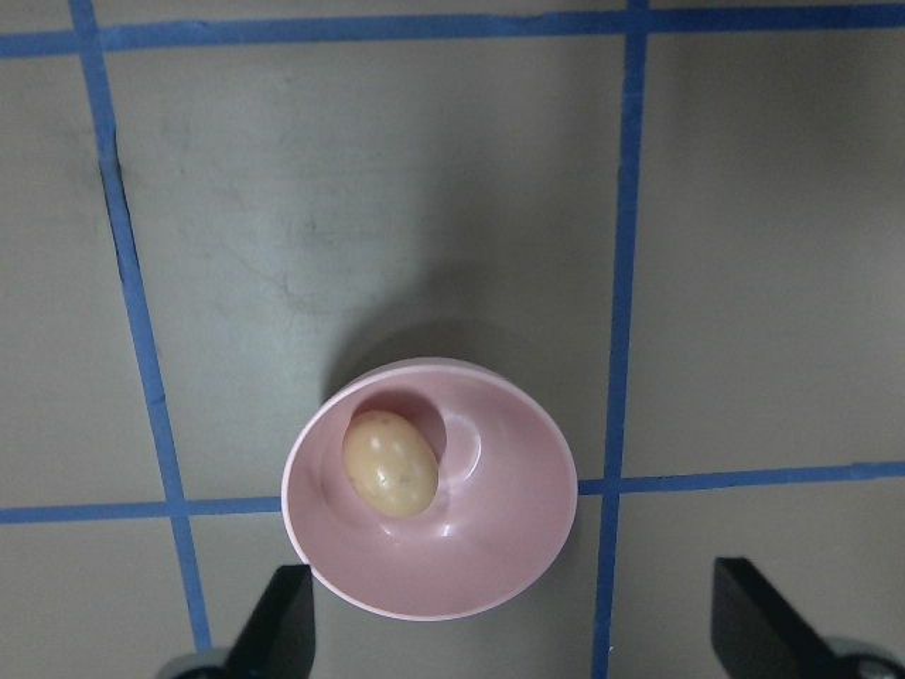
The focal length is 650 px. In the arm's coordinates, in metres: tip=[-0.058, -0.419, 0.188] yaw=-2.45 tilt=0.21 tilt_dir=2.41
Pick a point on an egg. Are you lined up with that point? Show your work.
Egg: at (389, 461)
Going straight down, the gripper lands at: (474, 375)
Error right in the picture ~ -0.041 m
Error up in the picture ~ -0.051 m
Picture right, in the arm's axes = (cos(yaw), sin(yaw)) = (cos(-2.45), sin(-2.45)) = (-0.770, -0.638)
Picture up, in the arm's axes = (-sin(yaw), cos(yaw)) = (0.638, -0.770)
Move = error right * picture right + error up * picture up = -0.041 * (-0.770, -0.638) + (-0.051) * (0.638, -0.770) = (-0.001, 0.065) m
Goal = tip + move = (-0.058, -0.419) + (-0.001, 0.065) = (-0.059, -0.354) m
Length of the move = sqrt((-0.001)**2 + 0.065**2) = 0.065 m
Lined up (within 0.02 m)? 0.065 >= 0.02, so no
